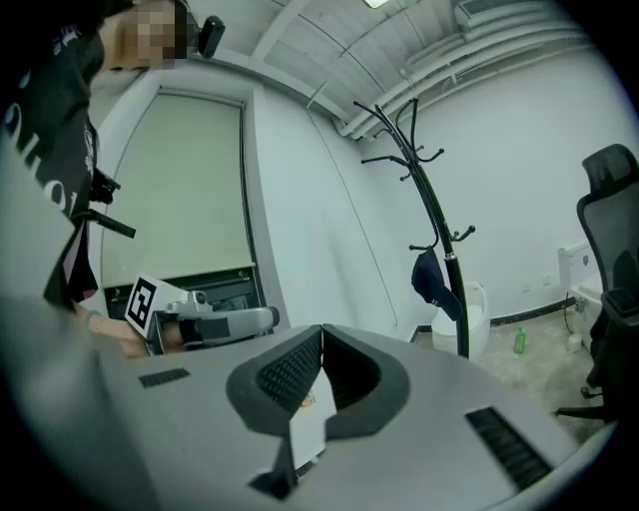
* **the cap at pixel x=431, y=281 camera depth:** 19 inches
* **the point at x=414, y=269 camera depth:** 21 inches
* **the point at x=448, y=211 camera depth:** 49 inches
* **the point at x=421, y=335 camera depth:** 57 inches
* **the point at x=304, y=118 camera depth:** 46 inches
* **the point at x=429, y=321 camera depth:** 58 inches
